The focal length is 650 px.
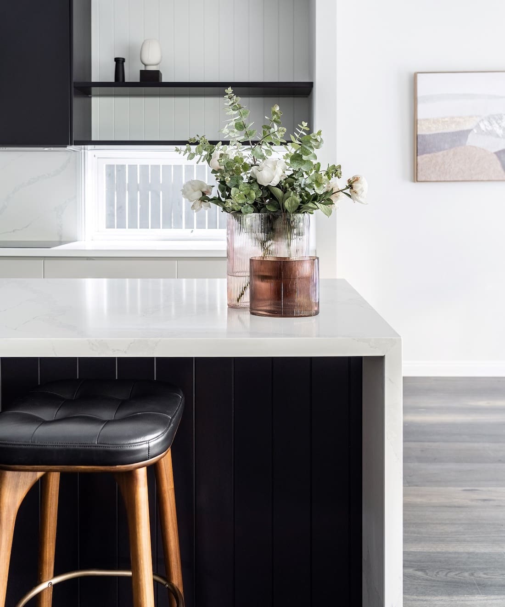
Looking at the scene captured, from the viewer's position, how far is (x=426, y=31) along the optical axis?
4102 mm

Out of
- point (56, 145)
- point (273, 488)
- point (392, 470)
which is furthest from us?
point (56, 145)

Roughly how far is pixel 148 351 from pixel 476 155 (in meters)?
3.46

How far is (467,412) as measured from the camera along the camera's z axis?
3518mm

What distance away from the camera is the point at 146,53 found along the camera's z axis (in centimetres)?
389

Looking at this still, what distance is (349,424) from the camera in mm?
1646

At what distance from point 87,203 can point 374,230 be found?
6.15ft

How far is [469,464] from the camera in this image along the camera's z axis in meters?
2.83

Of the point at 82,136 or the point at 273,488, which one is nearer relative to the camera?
the point at 273,488

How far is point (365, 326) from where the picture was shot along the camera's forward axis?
4.42ft

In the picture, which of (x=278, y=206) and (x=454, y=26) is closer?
(x=278, y=206)

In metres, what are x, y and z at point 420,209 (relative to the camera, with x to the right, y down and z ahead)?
(1.09, -0.61, 4.21)

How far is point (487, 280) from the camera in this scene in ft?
14.0

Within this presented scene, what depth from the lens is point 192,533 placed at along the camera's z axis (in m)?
1.66

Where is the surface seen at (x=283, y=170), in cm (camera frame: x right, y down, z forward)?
(7, -29, 141)

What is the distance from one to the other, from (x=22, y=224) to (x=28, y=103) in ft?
2.71

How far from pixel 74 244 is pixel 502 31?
298cm

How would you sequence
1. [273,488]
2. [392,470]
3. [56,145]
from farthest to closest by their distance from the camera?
[56,145]
[273,488]
[392,470]

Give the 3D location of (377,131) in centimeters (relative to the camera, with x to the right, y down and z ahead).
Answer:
(80, -111, 418)

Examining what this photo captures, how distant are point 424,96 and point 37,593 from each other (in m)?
3.63

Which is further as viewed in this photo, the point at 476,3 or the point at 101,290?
the point at 476,3

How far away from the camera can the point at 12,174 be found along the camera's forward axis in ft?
13.5

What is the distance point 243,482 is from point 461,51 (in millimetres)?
3466
